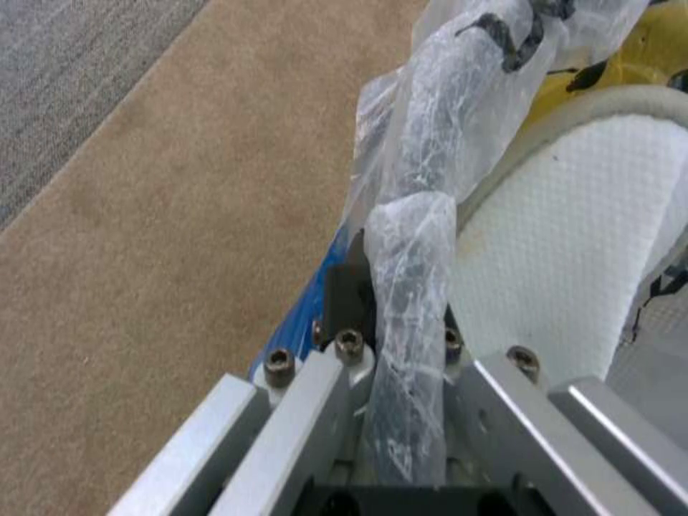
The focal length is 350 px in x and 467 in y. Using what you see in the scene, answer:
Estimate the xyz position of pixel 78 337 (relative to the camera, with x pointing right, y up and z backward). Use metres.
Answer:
(-0.277, -0.060, -0.356)

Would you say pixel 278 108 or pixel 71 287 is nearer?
pixel 71 287

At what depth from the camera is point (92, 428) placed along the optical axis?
0.329 m

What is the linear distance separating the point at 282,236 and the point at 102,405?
22.6 cm

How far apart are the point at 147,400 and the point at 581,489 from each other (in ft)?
1.245

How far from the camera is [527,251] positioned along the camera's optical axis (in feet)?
0.487

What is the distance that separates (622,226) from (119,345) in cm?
41.7

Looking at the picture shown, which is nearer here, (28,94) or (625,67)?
(625,67)

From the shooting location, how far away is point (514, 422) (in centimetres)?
7.2

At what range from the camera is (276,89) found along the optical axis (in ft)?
1.682

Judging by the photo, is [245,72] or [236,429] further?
[245,72]

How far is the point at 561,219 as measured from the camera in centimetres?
14.2

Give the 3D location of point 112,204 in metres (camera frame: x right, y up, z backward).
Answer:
(-0.279, 0.050, -0.413)

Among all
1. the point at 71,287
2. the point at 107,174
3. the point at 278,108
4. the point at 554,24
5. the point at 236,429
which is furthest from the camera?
the point at 278,108

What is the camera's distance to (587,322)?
0.472 feet

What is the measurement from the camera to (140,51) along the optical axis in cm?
51.0

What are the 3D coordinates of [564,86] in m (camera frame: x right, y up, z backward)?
(0.083, 0.050, -0.133)

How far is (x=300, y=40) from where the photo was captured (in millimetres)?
557

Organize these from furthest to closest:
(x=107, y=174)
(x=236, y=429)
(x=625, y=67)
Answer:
(x=107, y=174) → (x=625, y=67) → (x=236, y=429)

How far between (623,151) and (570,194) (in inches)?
0.80

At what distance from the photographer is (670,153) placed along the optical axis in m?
0.128

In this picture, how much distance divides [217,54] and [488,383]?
0.558 meters

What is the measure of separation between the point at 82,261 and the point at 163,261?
0.085 meters
